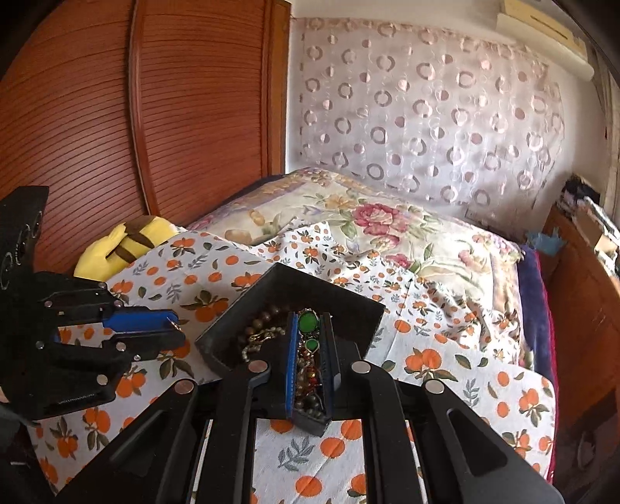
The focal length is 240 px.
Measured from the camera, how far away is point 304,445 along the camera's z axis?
161 mm

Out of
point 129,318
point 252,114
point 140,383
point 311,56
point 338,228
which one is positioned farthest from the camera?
point 311,56

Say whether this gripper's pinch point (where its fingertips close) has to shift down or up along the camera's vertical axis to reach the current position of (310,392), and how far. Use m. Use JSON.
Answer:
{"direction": "down", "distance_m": 0.069}

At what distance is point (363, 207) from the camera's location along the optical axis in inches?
43.96

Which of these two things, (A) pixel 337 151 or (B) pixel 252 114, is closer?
(B) pixel 252 114

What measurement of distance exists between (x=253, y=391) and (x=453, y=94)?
202.5 centimetres

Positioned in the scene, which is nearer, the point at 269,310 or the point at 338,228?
the point at 269,310

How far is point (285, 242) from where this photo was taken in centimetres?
76.7

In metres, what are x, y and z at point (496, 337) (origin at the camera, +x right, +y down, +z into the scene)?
(0.526, 0.212, 0.490)

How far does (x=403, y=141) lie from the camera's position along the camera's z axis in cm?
162.8

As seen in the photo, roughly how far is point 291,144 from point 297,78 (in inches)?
26.64

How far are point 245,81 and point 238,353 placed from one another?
46.56 inches

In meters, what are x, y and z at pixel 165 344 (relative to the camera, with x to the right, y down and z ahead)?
(-0.097, 0.057, 0.134)

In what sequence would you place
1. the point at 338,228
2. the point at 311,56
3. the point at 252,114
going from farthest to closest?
the point at 311,56, the point at 252,114, the point at 338,228

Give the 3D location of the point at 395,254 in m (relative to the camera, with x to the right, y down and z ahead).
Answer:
(0.315, -0.025, 0.834)

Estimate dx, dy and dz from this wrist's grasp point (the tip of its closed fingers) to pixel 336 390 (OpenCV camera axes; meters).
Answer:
(0.009, 0.008, -0.056)

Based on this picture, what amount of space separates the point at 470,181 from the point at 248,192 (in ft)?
5.389

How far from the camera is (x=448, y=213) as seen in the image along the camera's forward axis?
1.741 m

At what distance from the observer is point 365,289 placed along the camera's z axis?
27.02 inches

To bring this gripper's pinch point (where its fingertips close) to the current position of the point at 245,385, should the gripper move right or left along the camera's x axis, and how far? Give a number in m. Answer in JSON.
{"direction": "left", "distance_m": 0.022}

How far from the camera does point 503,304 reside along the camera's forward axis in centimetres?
63.5

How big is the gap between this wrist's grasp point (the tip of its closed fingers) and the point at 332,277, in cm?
57.8

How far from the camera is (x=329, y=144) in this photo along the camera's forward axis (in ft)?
6.460

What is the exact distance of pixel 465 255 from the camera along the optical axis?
2.786 feet

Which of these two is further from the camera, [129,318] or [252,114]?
[252,114]

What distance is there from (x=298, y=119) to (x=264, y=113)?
3.443 feet

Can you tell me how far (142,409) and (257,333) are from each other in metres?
0.158
